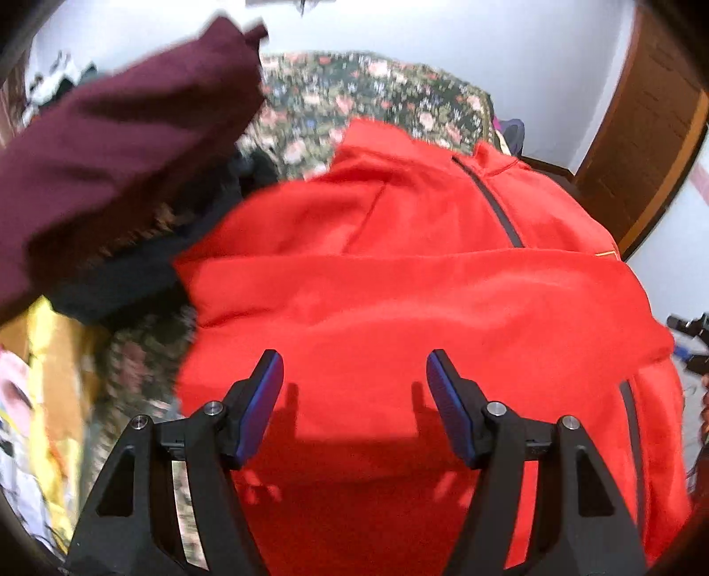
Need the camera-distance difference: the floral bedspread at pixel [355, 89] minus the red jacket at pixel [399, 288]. The gap is 27.0 centimeters.
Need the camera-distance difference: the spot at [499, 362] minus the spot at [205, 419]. The gap is 8.1 centimeters.
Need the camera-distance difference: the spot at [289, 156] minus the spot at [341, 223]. The gap is 8.8 centimeters.
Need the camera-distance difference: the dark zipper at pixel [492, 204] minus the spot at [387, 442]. The gap is 9.9 centimeters.
